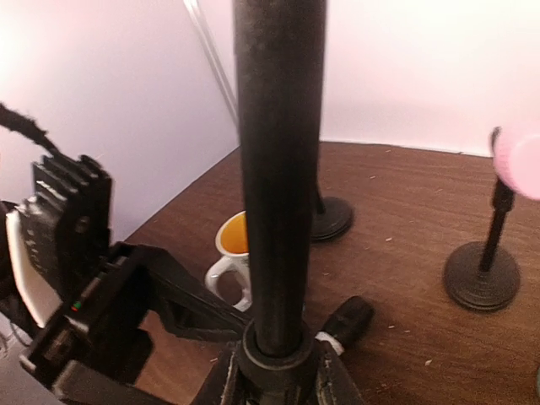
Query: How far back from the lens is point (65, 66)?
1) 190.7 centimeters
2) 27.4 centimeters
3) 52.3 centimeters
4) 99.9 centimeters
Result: 3
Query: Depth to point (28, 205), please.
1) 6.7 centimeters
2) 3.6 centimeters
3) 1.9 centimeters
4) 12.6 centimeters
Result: 1
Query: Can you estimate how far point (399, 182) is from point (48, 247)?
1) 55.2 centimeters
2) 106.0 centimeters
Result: 1
